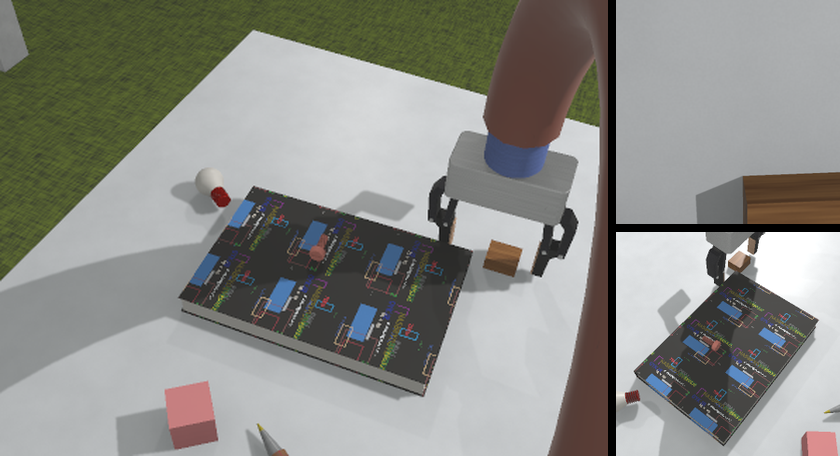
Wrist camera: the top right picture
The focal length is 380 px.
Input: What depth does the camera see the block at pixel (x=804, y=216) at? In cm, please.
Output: 10.1 cm
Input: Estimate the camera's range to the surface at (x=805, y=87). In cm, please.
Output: 10.6 cm
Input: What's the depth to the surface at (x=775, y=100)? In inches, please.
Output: 4.2 in
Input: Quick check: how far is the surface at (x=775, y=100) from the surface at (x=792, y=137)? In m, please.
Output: 0.012 m
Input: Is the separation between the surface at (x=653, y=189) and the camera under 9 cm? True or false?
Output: false
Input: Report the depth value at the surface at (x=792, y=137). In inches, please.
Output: 4.4 in
